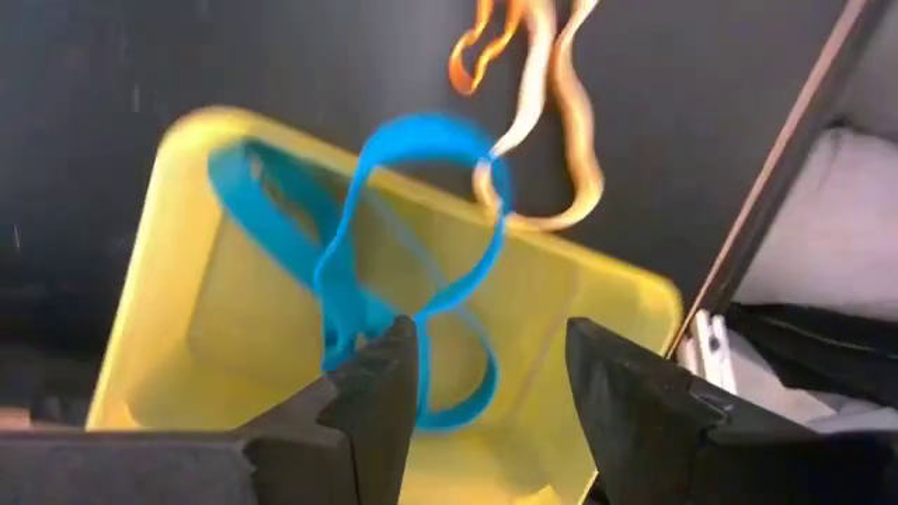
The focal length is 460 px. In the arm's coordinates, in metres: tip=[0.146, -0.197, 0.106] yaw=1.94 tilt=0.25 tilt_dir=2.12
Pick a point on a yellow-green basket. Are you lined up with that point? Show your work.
Yellow-green basket: pixel (197, 303)
Spot straight below the gripper: (418, 229)
Gap right in the image ≈ -0.099 m
Gap up in the image ≈ -0.029 m
Image right, in the arm's axes = (cos(yaw), sin(yaw)) = (cos(1.94), sin(1.94)) = (-0.361, 0.933)
Image up, in the arm's axes = (-sin(yaw), cos(yaw)) = (-0.933, -0.361)
Move = gap right × image right + gap up × image up = -0.099 × (-0.361, 0.933) + (-0.029) × (-0.933, -0.361) = (0.063, -0.082) m
New position = tip + move = (0.146, -0.197) + (0.063, -0.082) = (0.209, -0.279) m
Length of the move = √(0.063² + (-0.082)²) = 0.103 m
Lined up (within 0.02 m)? 0.103 ≥ 0.02, so no
